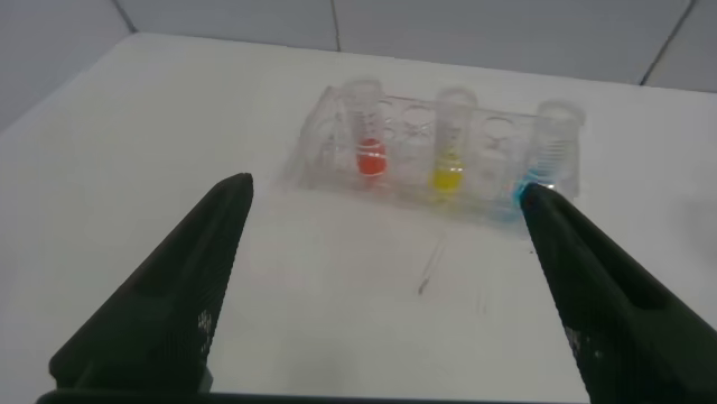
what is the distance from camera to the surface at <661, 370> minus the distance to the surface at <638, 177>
-11.7in.
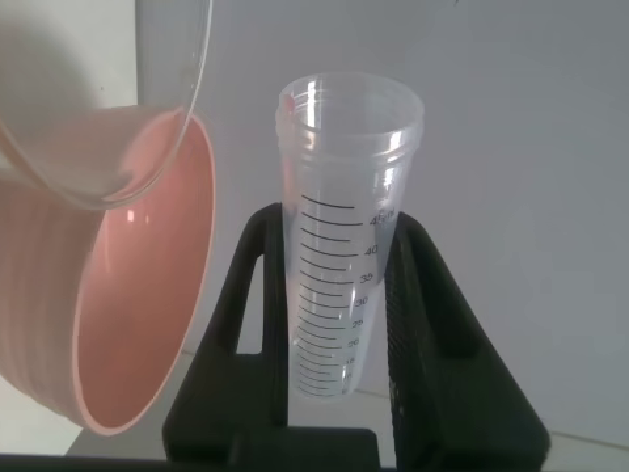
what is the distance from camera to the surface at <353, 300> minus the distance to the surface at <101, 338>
-4.4in.
